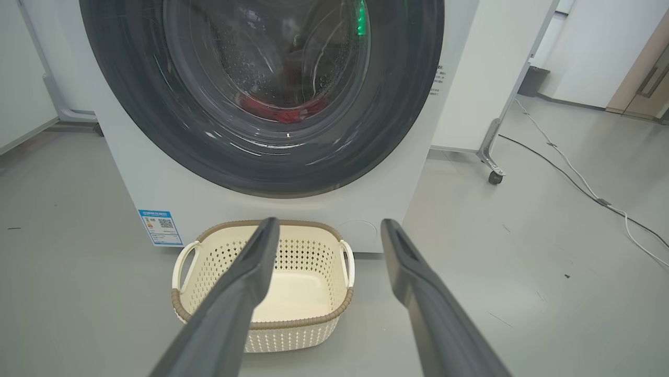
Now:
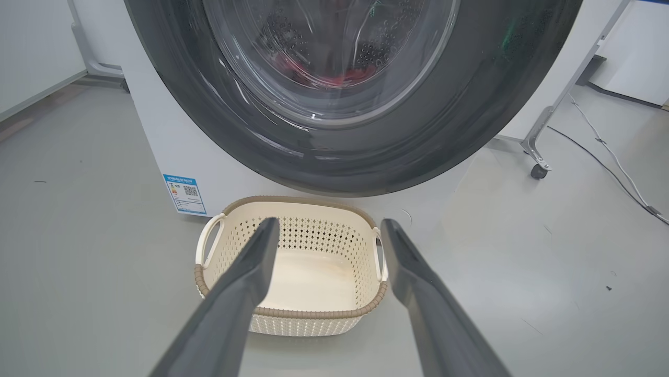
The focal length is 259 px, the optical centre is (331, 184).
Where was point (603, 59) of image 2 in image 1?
[547, 72]
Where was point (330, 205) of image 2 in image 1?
[300, 224]
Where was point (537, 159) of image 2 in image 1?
[492, 166]
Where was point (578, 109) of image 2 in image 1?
[530, 118]
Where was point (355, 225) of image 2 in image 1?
[324, 241]
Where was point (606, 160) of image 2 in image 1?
[557, 162]
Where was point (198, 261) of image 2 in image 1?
[175, 285]
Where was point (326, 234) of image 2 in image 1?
[299, 252]
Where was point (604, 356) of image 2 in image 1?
[568, 339]
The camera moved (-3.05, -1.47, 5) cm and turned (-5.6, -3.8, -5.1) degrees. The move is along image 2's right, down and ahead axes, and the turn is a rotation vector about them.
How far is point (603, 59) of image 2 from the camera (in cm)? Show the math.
Match in image 1: (547, 72)
Lens distortion: too large to triangulate
Depth by eye: about 212.3 cm
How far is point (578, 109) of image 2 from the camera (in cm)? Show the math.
Match in image 1: (530, 118)
Lens distortion: too large to triangulate
Depth by eye: about 169.9 cm
